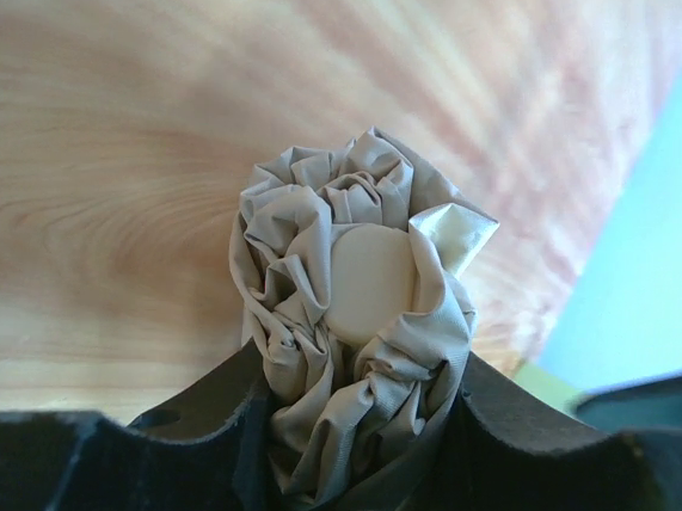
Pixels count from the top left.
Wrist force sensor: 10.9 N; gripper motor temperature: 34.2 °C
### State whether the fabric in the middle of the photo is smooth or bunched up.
The fabric is bunched up in many folds and creases.

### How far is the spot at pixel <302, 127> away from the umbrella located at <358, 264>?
11 centimetres

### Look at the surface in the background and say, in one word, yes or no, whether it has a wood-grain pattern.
Yes

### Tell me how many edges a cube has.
12 edges

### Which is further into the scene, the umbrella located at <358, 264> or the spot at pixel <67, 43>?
the spot at pixel <67, 43>

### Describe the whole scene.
A bundle of gathered beige-grey fabric with a rounded cream piece in its centre is between the dark fingers of a gripper. Behind it is a blurry surface with brown and reddish streaks, and a light blue area is visible on the right.

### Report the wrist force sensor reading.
10.9 N

